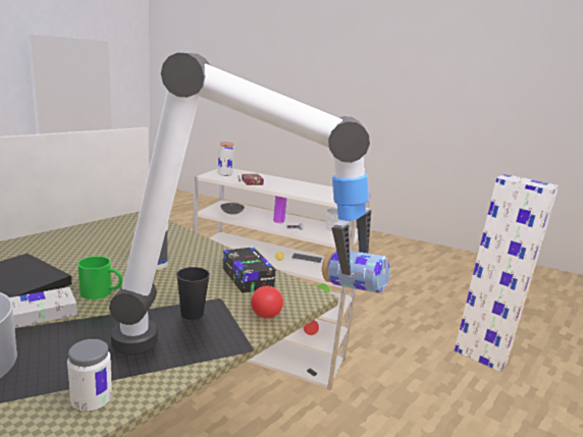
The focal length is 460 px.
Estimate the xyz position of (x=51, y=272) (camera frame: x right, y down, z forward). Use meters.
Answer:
(-0.641, 0.144, 1.230)

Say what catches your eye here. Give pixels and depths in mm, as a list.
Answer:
- cup [193,291]: 1093 mm
- mug [97,278]: 1160 mm
- box [248,269]: 1280 mm
- jar [89,375]: 793 mm

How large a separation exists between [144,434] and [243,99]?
148.0 centimetres

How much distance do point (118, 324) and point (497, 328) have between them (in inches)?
75.95

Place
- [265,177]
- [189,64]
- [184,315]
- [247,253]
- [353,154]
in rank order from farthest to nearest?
[265,177] → [247,253] → [184,315] → [353,154] → [189,64]

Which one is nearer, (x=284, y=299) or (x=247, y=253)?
(x=284, y=299)

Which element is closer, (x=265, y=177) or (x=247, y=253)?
(x=247, y=253)

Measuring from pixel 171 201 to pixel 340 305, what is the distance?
47.37 inches

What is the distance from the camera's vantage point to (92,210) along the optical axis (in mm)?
1661

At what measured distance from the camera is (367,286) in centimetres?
90.4

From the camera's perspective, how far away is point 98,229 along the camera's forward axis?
5.271 feet

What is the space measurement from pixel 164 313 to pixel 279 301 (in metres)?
0.288

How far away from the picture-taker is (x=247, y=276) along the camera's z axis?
1265mm

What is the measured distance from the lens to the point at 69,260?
1369 mm

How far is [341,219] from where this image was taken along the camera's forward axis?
2.927 feet

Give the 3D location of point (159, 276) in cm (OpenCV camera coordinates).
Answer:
(-37.9, 16.7, 132.4)

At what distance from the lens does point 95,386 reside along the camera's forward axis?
0.806 meters

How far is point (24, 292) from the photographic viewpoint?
3.695ft
